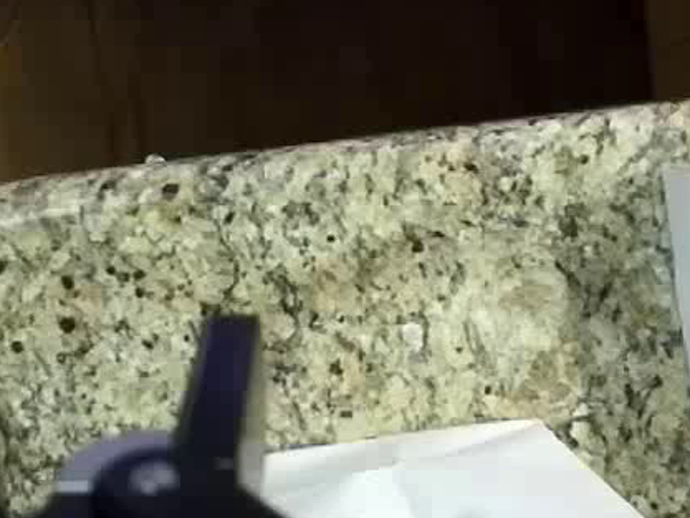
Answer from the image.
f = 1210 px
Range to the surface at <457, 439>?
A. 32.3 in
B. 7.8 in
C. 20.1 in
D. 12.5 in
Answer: C.
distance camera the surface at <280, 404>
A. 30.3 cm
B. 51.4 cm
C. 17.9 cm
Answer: B.
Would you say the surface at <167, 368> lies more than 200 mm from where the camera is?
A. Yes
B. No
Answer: A.
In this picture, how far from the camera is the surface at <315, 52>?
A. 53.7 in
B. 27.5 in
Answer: A.
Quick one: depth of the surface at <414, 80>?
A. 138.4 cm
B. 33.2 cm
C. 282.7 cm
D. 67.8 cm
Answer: A.
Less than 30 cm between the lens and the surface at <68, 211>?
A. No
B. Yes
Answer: A.
